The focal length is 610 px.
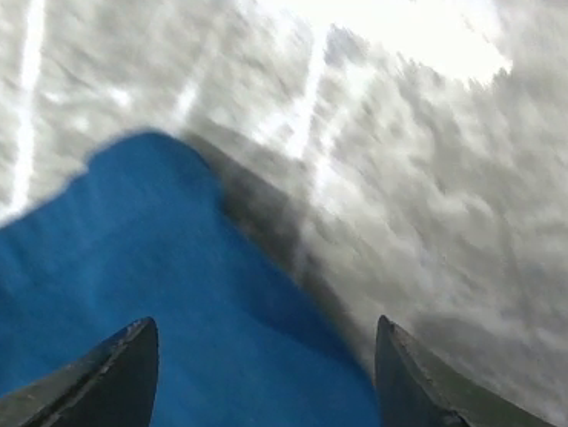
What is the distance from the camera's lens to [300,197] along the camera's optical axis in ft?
0.54

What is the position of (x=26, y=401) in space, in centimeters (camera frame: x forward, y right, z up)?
(9.1, -4.0, -2.9)

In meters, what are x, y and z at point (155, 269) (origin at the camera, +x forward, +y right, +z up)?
(0.183, -0.039, -0.017)

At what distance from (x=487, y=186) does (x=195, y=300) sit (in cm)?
8.9

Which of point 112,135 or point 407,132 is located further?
point 112,135

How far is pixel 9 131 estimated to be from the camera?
21.0 cm

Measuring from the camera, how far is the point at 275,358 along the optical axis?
0.560 feet

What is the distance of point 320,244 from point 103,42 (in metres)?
0.09

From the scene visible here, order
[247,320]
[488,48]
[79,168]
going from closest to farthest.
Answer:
[488,48], [247,320], [79,168]

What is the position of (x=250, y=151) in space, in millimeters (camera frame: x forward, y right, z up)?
(168, -9, 17)

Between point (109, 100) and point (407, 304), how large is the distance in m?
0.11

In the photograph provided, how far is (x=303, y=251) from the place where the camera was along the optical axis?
165 mm

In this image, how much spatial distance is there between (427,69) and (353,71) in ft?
0.06

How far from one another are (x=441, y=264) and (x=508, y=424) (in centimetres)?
7.0

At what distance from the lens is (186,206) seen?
0.563ft

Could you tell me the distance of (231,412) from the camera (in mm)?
179

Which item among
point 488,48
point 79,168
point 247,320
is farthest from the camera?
point 79,168

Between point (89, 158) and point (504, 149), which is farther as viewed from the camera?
point (89, 158)

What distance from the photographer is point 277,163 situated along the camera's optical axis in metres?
0.16

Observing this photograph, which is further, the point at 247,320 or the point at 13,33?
the point at 13,33

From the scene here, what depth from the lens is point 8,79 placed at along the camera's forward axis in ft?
0.68

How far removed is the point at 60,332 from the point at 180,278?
58mm

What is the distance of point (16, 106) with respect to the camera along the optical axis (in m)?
0.21
